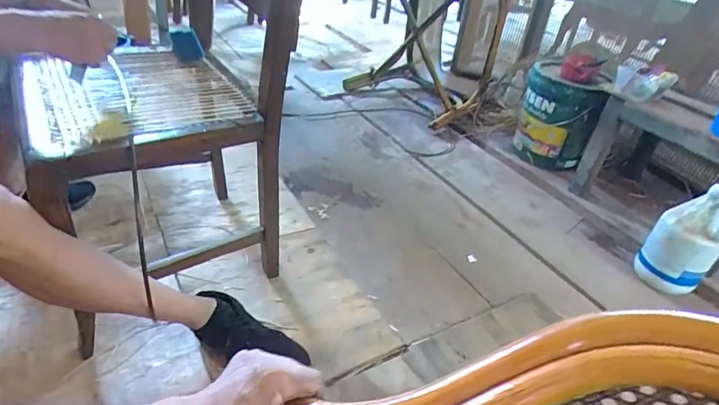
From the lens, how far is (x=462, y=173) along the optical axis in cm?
174.3

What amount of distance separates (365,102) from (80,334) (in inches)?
61.81

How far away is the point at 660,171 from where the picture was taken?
177.6 cm

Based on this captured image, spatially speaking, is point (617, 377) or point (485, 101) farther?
point (485, 101)

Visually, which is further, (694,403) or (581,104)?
(581,104)

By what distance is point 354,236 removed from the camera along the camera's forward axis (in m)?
1.304

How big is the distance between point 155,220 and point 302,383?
101.1 cm

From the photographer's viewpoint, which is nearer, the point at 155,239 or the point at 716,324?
the point at 716,324

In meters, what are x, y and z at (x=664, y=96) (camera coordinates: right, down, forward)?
(1.040, -0.363, 1.560)

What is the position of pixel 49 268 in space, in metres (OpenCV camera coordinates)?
(-0.456, 0.096, 0.672)

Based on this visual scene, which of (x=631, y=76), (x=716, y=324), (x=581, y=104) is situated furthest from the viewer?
(x=581, y=104)

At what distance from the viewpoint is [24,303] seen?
100.1cm

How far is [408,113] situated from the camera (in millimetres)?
1924

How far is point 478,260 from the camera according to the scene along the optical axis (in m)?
1.290

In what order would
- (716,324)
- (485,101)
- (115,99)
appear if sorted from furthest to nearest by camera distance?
(485,101) → (115,99) → (716,324)

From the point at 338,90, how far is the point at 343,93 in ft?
0.307

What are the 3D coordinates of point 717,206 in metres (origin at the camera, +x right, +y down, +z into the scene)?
(0.899, 0.010, 1.147)

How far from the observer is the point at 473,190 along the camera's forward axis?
1.586 metres

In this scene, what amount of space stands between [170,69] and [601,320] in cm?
99.8

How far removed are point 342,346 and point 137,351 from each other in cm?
42.4

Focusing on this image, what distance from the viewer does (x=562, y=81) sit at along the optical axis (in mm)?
1642

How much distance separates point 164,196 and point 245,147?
0.950 ft

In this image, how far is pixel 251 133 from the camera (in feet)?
2.702
